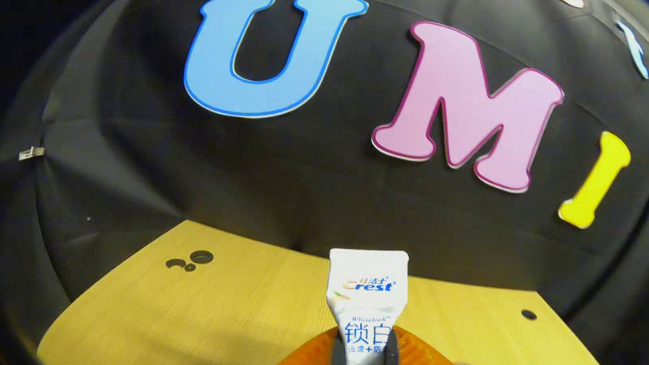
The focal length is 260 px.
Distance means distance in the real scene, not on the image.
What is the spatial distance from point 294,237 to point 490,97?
0.381 m

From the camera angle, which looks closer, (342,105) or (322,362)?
(322,362)

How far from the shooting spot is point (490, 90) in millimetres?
270

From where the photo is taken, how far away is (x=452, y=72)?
0.273m

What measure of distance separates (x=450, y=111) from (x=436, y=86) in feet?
0.140

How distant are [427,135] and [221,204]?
13.69 inches

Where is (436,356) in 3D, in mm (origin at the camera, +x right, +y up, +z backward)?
(47, -87, -81)

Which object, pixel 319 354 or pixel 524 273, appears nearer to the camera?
pixel 319 354

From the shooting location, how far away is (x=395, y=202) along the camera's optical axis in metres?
0.357

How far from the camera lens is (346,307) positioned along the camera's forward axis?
11.2 cm

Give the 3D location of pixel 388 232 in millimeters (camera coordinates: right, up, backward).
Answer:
(98, -86, -376)

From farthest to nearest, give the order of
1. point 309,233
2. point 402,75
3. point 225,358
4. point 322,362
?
point 309,233 → point 402,75 → point 225,358 → point 322,362

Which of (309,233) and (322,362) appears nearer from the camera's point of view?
(322,362)

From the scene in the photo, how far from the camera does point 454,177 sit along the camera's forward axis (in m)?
0.327

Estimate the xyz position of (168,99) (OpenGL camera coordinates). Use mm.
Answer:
(-274, 169, -365)

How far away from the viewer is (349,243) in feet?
1.302

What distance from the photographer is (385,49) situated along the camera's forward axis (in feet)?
0.921

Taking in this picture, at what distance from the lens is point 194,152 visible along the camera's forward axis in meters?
0.393

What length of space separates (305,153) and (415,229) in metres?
0.208

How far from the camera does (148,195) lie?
1.418 feet

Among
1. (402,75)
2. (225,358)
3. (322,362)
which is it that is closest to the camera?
(322,362)

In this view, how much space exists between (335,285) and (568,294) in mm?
655

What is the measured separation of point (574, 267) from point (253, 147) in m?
0.709
